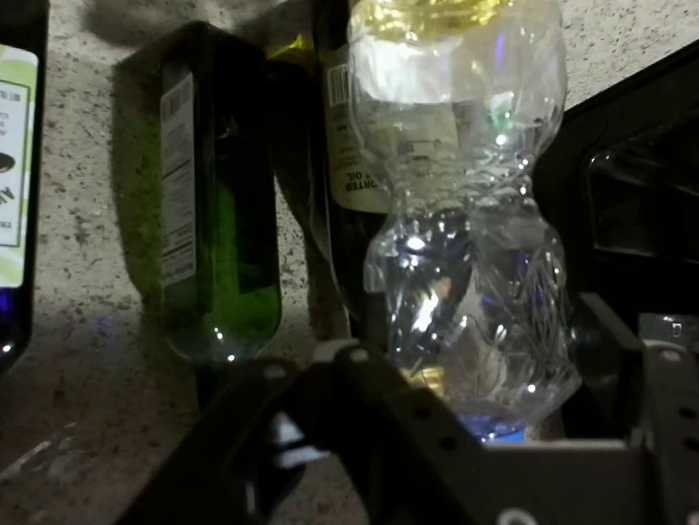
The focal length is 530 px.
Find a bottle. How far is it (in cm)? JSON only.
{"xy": [221, 292], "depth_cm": 30.8}
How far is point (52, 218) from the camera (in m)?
0.326
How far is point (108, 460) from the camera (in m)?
0.313
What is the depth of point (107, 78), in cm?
36.6
